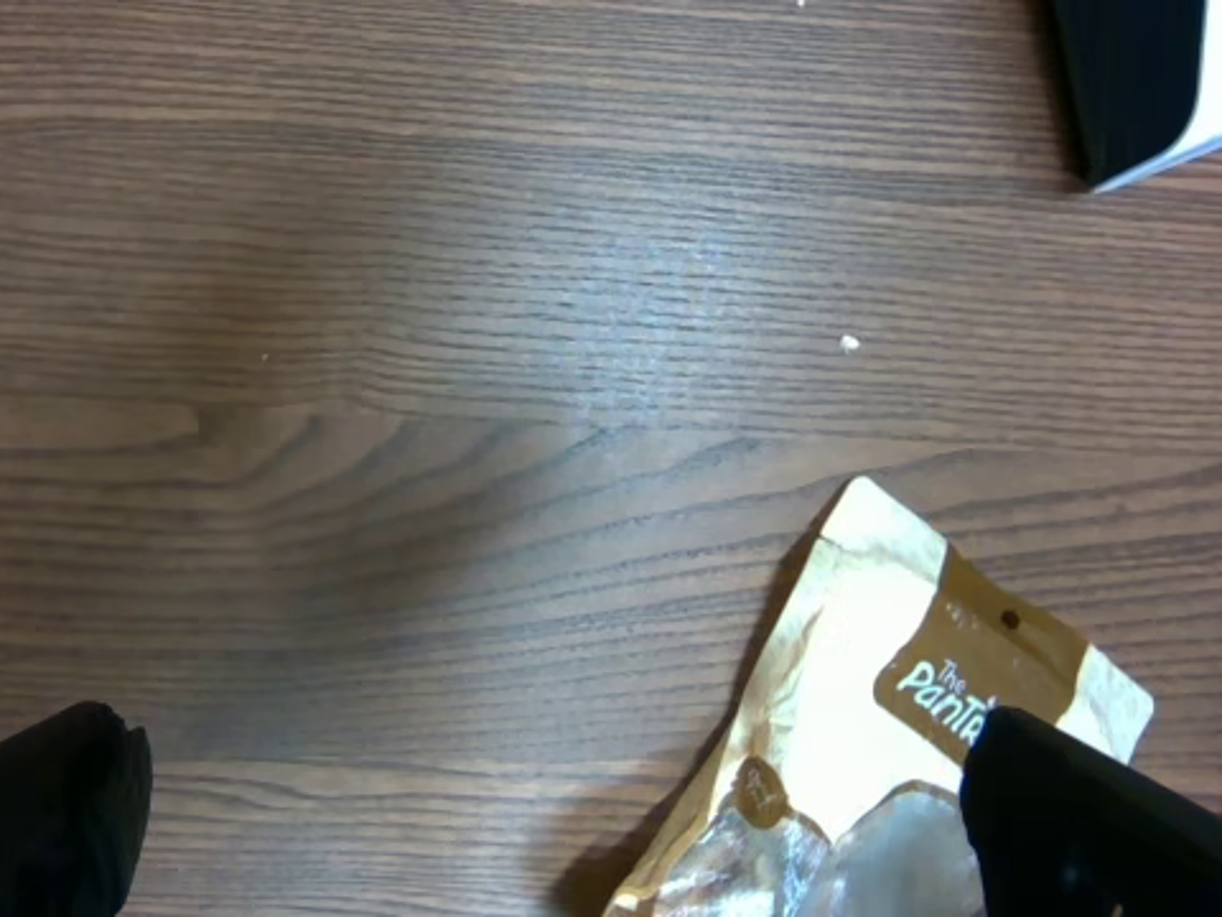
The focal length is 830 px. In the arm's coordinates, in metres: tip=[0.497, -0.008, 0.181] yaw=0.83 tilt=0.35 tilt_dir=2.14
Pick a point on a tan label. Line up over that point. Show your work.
Tan label: pixel (991, 653)
Spot straight below the gripper: (472, 495)
Offset right in the picture: about 0.180 m
Offset up in the picture: about -0.053 m
Picture right, in the arm's axes = (cos(yaw), sin(yaw)) = (cos(0.83), sin(0.83)) = (0.675, 0.738)
Picture up, in the arm's axes = (-sin(yaw), cos(yaw)) = (-0.738, 0.675)
Move = offset right * picture right + offset up * picture up = 0.180 * (0.675, 0.738) + (-0.053) * (-0.738, 0.675) = (0.161, 0.097) m
Target = tip + move = (0.497, -0.008) + (0.161, 0.097) = (0.658, 0.089) m
Distance to move = sqrt(0.161^2 + 0.097^2) = 0.188 m
Lined up already (within 0.02 m)? 0.188 >= 0.02, so no
